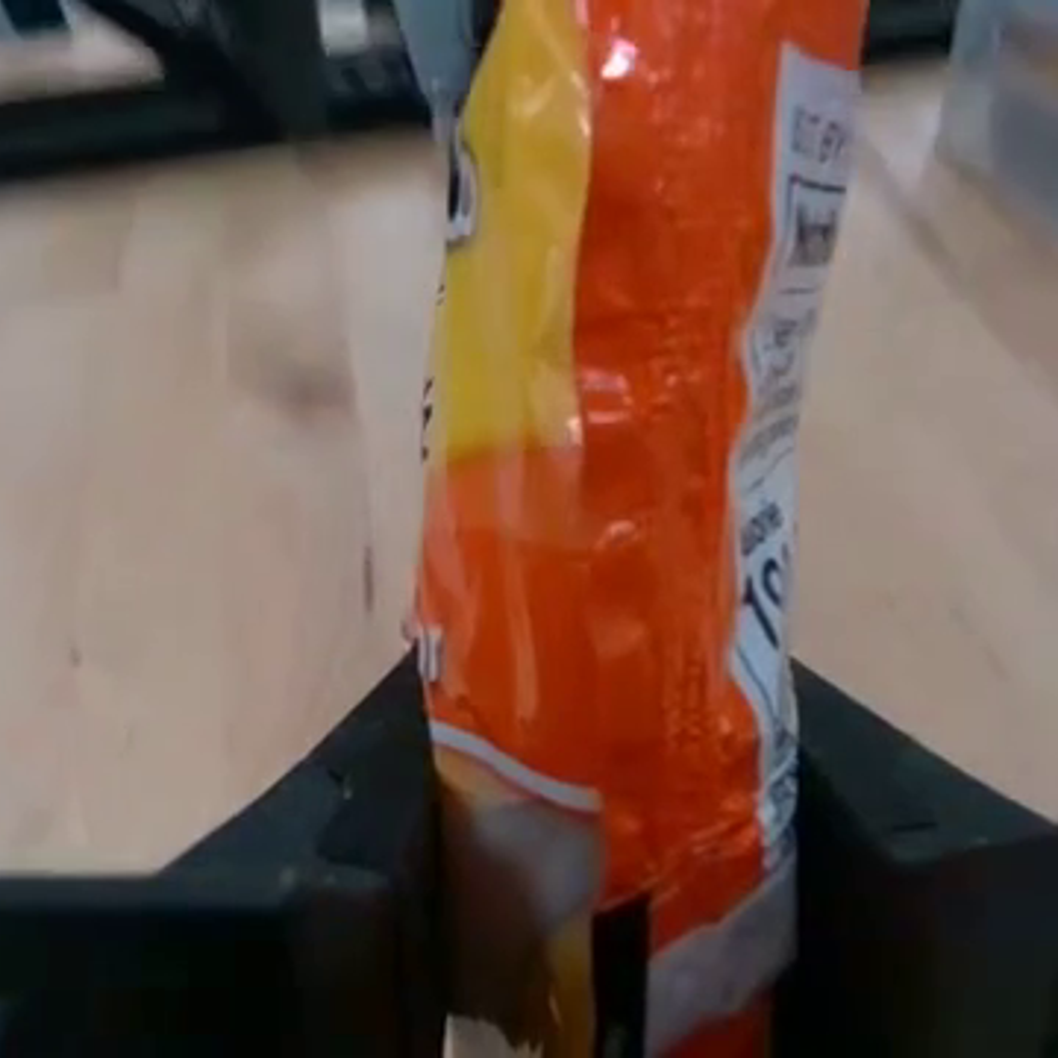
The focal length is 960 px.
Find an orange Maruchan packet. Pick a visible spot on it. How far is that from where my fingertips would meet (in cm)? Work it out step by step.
Where the fingertips would meet: pixel (564, 693), depth ≈ 10.9 cm
Orange Maruchan packet: pixel (650, 133), depth ≈ 6.3 cm
Forward = object depth - fingertip depth = 6.3 - 10.9 = -4.6 cm
Right of the fingertips ≈ 0.1 cm
Down from the fingertips ≈ -4.5 cm
Distance = √(forward² + right² + down²) = √((-4.6)² + 0.1² + (-4.5)²) = 6.4 cm
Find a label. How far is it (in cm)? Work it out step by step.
Pixel: (818, 89)
Edge pixels: (755, 716), (815, 61)
Apparent span = √((815 - 755)² + (716 - 61)²) = 658 px
Real span ≈ 4.6 cm
Depth = focal length × real span / apparent span = 960 × 4.6 / 658 = 6.7 cm
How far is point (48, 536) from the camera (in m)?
0.307
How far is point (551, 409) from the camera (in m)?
0.065
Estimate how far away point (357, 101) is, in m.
0.465
